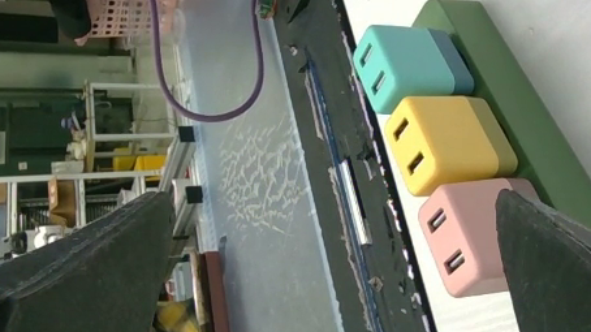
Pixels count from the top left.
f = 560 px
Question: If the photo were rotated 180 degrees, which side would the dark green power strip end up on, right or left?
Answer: left

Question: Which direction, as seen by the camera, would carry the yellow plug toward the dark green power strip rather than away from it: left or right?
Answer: right

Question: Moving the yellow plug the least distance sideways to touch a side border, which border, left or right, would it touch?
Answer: right

